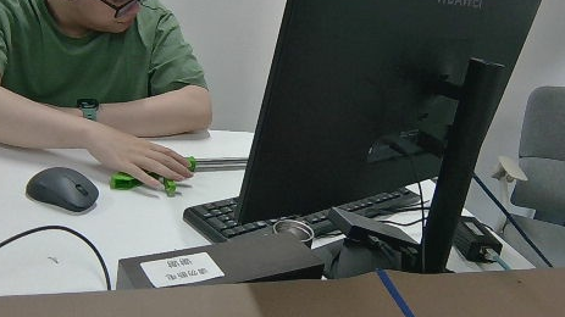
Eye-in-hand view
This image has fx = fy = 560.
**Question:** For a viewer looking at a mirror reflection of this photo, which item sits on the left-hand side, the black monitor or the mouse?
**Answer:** the black monitor

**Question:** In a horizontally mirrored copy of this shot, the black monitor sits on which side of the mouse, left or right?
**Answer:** left

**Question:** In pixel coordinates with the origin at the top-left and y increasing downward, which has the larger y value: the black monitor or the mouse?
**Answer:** the mouse

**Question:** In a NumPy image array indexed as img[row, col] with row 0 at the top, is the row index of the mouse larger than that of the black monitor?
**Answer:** yes

